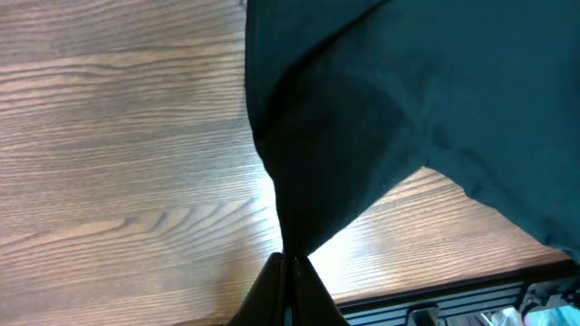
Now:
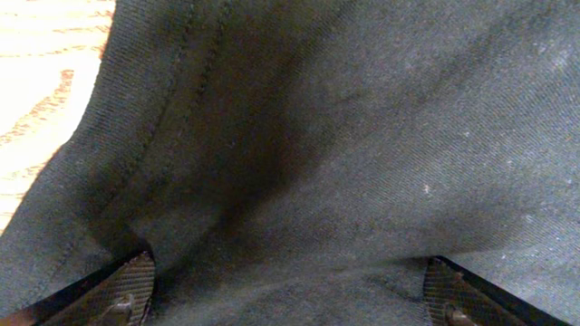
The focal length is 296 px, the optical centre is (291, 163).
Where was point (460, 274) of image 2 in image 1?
on the gripper
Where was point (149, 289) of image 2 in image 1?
on the gripper
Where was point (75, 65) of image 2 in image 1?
out of view
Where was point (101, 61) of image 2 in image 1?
out of view
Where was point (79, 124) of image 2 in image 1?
out of view
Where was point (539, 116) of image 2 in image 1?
out of view
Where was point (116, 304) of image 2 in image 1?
on the gripper
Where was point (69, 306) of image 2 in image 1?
on the gripper
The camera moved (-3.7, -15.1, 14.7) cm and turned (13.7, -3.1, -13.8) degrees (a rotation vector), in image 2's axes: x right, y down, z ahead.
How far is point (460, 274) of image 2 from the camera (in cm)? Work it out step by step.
Match in image 1: it moves with the camera, so can't triangulate
Estimated depth ≈ 7.8 cm
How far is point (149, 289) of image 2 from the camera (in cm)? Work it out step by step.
Match in image 1: it moves with the camera, so can't triangulate
Estimated depth ≈ 9.4 cm
